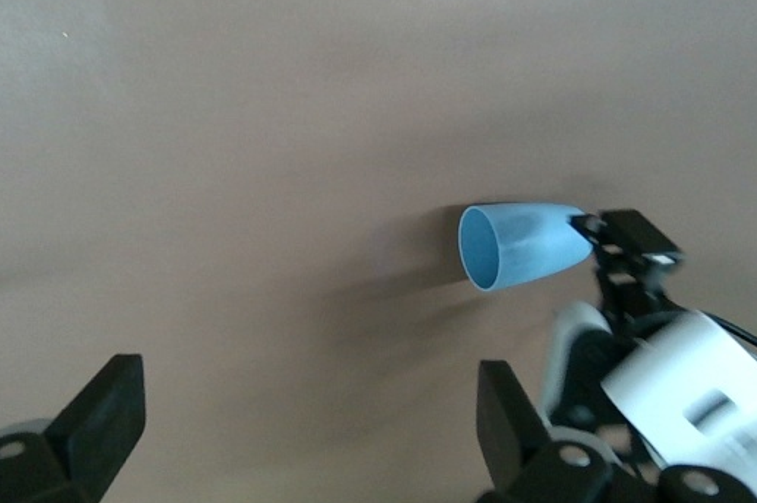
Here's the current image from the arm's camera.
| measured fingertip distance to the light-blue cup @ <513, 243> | 36.3 centimetres |
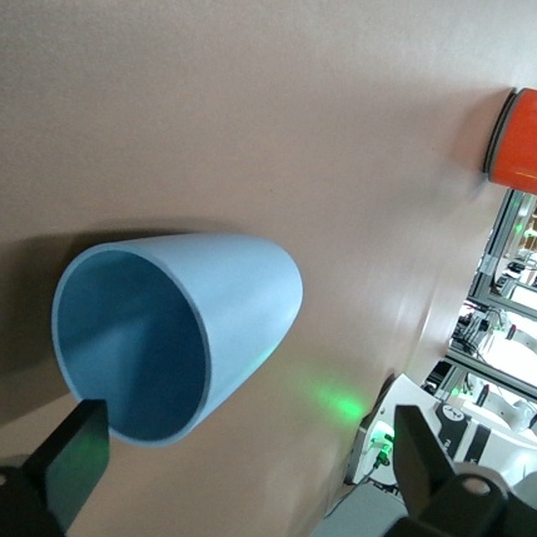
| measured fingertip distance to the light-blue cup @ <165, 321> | 9.1 centimetres |
